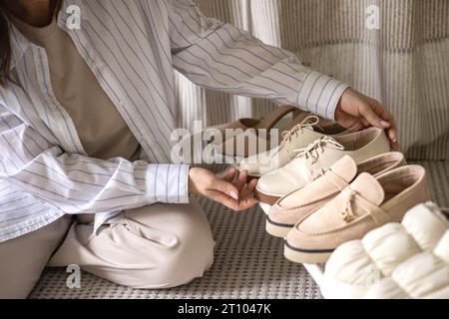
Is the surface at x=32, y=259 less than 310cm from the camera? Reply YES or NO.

YES.

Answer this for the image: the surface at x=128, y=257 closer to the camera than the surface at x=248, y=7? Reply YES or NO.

YES.

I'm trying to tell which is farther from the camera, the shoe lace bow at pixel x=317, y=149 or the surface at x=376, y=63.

The surface at x=376, y=63.

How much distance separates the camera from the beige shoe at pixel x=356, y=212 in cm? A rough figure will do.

Roughly 147cm.

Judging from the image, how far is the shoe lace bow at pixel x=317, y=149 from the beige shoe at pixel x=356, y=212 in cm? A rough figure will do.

Roughly 20cm.

